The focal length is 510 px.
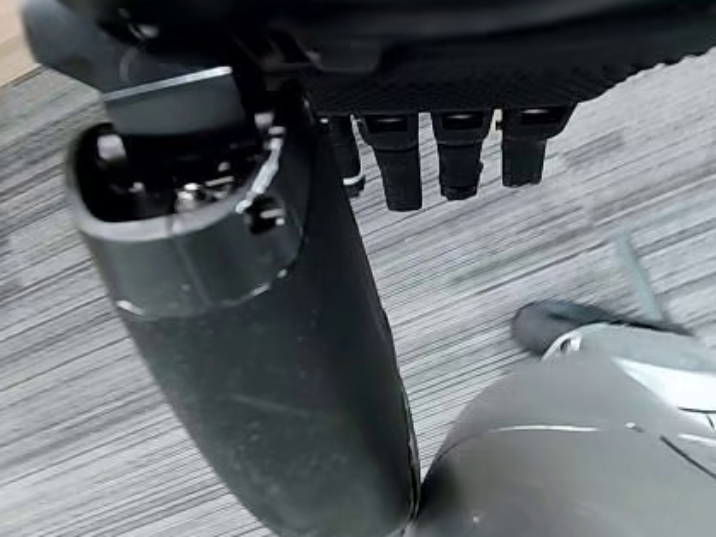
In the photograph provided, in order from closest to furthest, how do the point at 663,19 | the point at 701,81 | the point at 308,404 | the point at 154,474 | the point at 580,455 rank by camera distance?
1. the point at 663,19
2. the point at 308,404
3. the point at 580,455
4. the point at 701,81
5. the point at 154,474

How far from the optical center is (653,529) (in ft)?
0.286

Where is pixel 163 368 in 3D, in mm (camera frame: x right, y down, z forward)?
(-26, 13, 73)

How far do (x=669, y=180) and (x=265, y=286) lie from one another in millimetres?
597

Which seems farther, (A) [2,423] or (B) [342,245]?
(A) [2,423]

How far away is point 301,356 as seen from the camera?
72 millimetres

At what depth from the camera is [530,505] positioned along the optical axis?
95mm

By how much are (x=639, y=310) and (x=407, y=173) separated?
1.585 feet

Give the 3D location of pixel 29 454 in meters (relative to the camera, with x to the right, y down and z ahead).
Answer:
(-0.421, 0.237, 0.720)

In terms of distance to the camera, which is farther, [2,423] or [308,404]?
[2,423]

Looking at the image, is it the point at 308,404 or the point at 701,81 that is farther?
the point at 701,81

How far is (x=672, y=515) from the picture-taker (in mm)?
90

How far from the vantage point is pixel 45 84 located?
0.745 m

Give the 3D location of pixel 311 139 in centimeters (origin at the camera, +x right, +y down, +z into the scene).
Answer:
(-0.6, -1.7, 6.6)

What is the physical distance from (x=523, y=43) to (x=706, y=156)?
596 mm

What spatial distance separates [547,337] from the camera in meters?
0.528

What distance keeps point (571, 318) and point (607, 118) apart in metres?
0.232

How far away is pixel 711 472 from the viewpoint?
0.339 ft

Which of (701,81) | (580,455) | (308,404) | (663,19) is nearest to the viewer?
(663,19)

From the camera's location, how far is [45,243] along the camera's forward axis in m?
0.732

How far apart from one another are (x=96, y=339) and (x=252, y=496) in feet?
2.260

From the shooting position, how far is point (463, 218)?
1.955 feet

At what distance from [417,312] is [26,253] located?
53.7cm
